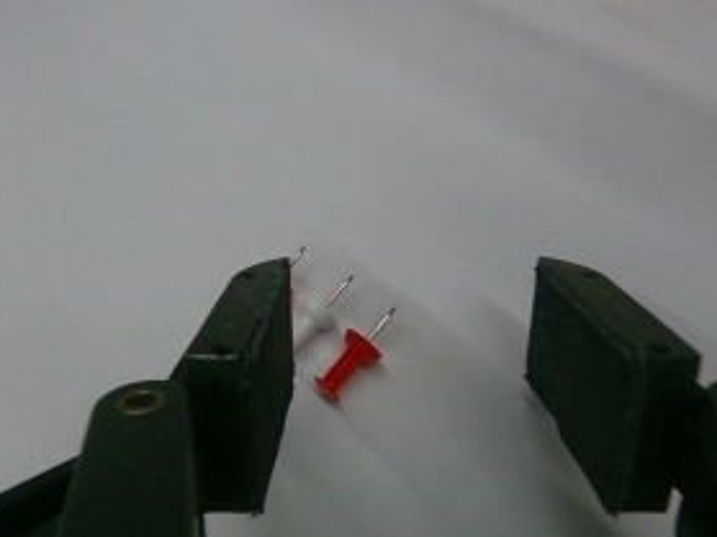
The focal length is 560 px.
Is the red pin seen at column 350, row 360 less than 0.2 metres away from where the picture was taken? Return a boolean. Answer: True
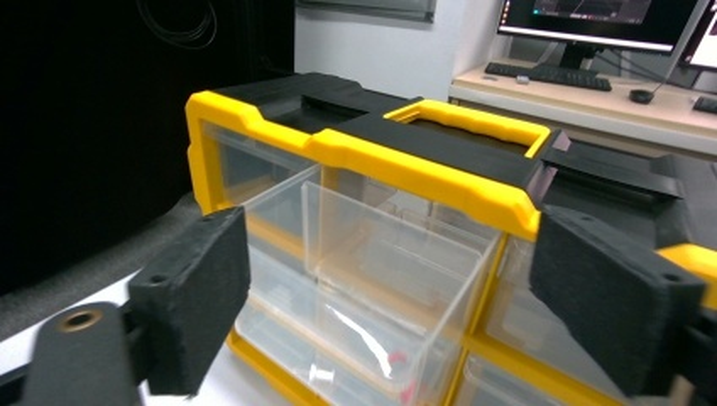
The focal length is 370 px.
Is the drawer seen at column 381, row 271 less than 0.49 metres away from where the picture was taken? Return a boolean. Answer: True
